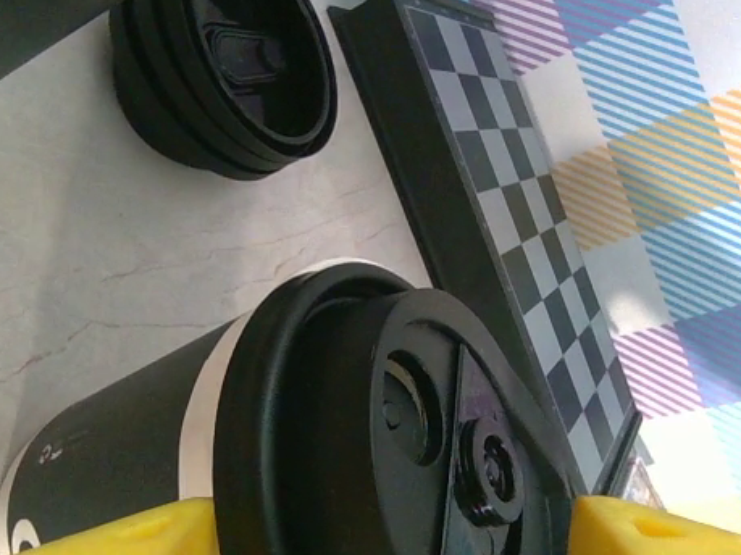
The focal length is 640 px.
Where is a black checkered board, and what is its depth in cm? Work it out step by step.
Location: (485, 108)
Edge pixels: (449, 16), (614, 444)
Span in pixels = sqrt((614 - 449)^2 + (444 - 16)^2) = 459 px
True span ≈ 32.2 cm
Depth = focal length * true span / span in pixels = 640 * 32.2 / 459 = 44.9 cm
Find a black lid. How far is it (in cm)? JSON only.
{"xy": [394, 476], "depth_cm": 8.8}
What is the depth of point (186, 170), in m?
0.25
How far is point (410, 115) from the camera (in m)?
0.38
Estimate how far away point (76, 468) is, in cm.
13.5
